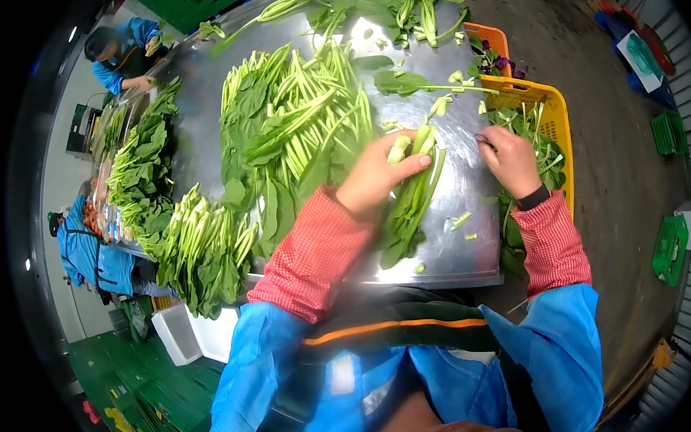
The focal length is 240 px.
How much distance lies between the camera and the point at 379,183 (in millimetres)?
272

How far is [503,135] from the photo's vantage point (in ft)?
0.868

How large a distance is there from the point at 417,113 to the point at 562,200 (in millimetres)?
391

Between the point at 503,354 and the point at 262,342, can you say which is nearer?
the point at 503,354

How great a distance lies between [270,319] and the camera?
0.278 meters

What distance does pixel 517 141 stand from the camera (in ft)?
0.821

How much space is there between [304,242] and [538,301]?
32.9 centimetres

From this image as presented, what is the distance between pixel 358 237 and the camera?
290 millimetres

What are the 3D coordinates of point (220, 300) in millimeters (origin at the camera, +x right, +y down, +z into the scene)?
(-370, 244, 588)

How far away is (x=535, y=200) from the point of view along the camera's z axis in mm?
271

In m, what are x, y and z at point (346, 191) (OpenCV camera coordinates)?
(0.001, -0.029, 0.286)

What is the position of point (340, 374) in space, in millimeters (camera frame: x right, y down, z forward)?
(-8, 152, 190)

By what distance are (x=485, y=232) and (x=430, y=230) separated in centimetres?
13.0

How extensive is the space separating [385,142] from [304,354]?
27.0cm

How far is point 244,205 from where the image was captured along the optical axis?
0.599 metres

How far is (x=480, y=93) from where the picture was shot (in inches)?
18.13

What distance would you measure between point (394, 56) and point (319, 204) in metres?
0.491

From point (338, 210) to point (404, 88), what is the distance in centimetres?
40.6

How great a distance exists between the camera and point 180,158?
0.768 meters
